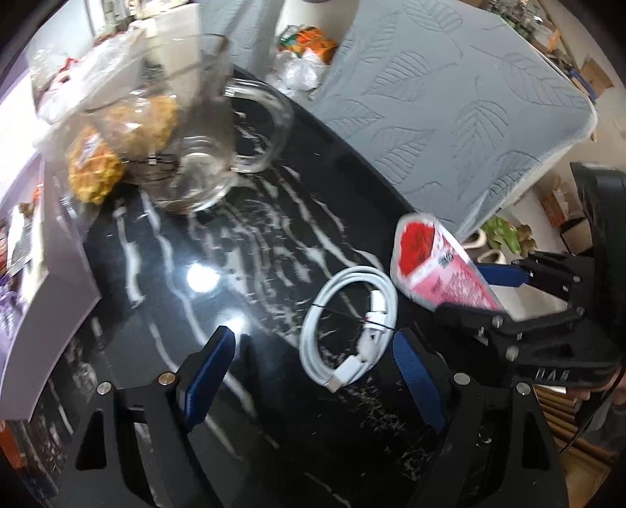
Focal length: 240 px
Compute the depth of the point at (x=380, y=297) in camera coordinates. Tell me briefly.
Somewhere near 15.1 cm.
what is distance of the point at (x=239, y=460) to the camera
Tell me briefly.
10.7 cm.
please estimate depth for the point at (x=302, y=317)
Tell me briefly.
About 14.4 cm from the camera.
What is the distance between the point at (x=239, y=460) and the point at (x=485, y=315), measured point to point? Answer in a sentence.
That's roughly 17.7 cm.
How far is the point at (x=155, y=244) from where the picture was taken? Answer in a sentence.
It's about 15.0 cm away.
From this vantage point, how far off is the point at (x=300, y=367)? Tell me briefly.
Looks like 13.4 cm.
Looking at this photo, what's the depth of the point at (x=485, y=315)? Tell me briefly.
11.7 cm.
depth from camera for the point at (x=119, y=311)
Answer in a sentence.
Its depth is about 13.0 cm.
